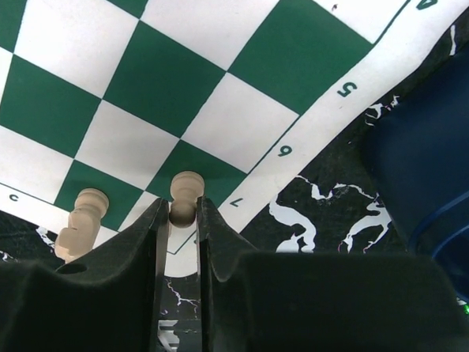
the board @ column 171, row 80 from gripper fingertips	0.053 m
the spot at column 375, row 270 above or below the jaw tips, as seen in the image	below
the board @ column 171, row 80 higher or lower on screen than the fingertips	higher
